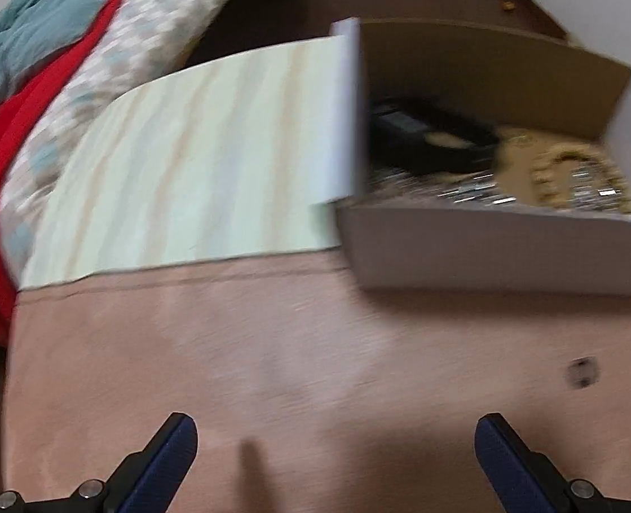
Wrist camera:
**Question:** Say which is more distant from the camera: the point at (467, 57) or the point at (176, 56).
**Answer:** The point at (176, 56)

**Question:** What's the distance from my viewpoint to the point at (89, 323) in inches? No need to be exact.
**Answer:** Roughly 7 inches

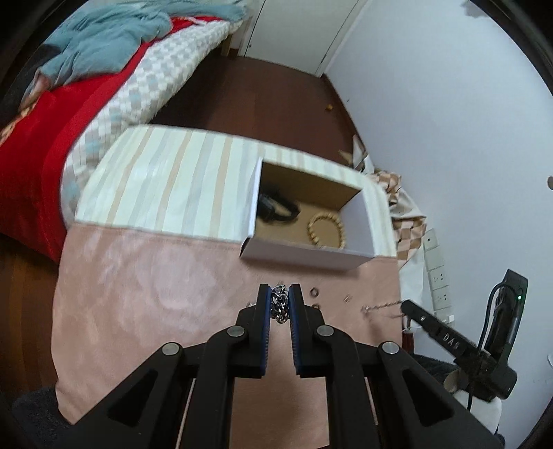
**Question:** Say which is more distant from the camera: the point at (326, 82) or the point at (450, 260).
**Answer:** The point at (326, 82)

**Question:** What's the distance from my viewpoint to the point at (267, 152) in inches? No need to be exact.
**Answer:** Roughly 15 inches

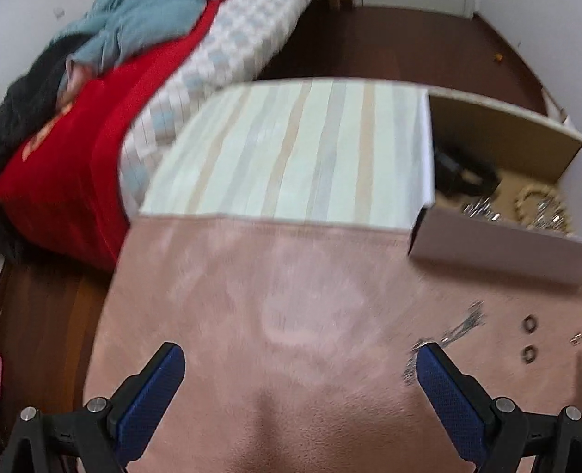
**Question:** Say which is more distant from the camera: the point at (517, 194) or the point at (409, 39).
**Answer:** The point at (409, 39)

**Question:** What's the distance from my viewpoint to the point at (190, 144) in inches? No need to be exact.
**Answer:** Roughly 12 inches

